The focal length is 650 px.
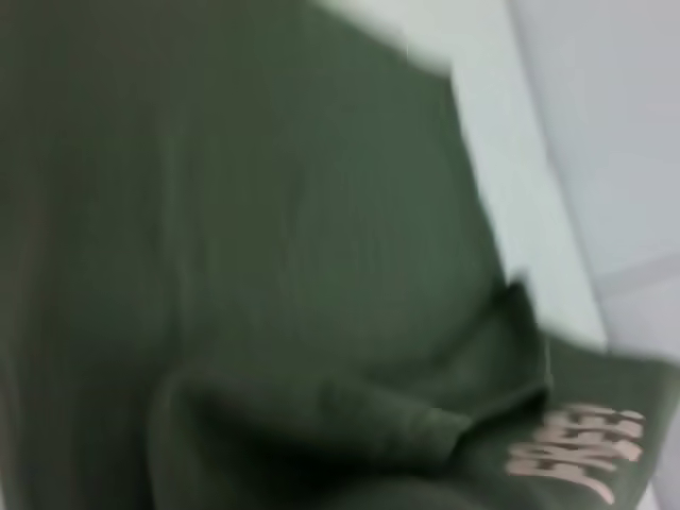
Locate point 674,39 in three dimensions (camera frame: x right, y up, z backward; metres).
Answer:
(0.440, 0.283, -0.843)

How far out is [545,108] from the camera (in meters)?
0.939

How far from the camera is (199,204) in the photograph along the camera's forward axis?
1.083ft

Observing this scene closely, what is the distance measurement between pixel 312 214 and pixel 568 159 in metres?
0.628

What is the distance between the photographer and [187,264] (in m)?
0.310

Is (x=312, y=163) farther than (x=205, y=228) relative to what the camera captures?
Yes

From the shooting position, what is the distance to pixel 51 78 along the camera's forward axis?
0.286 metres

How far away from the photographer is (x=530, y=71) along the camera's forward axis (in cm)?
95.3

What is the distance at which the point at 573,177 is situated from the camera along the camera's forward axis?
91.2 centimetres

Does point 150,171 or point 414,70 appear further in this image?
point 414,70

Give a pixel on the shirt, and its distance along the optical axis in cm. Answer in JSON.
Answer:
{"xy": [267, 267], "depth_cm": 35.5}

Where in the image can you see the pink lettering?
(579,452)

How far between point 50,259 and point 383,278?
9.39 inches

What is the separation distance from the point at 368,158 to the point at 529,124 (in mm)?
519

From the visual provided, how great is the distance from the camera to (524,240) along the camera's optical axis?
0.741m

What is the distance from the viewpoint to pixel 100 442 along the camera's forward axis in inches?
9.73

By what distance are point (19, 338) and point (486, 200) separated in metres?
0.518

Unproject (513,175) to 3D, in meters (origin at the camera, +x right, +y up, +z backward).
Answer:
(0.219, 0.101, -0.789)
